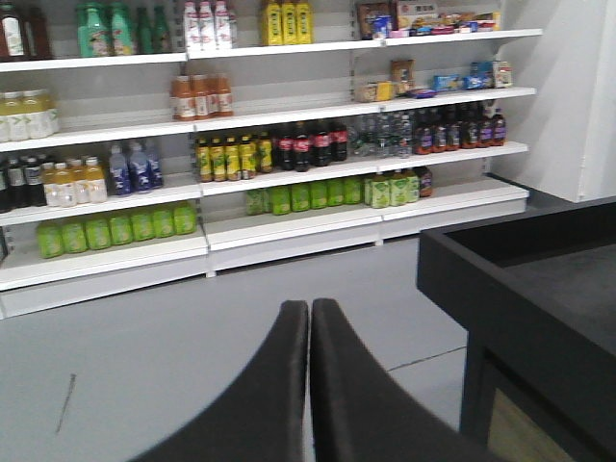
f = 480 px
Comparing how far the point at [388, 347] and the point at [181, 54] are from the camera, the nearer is the point at [388, 347].
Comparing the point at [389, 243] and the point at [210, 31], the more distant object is the point at [389, 243].
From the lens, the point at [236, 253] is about 2.26m away.
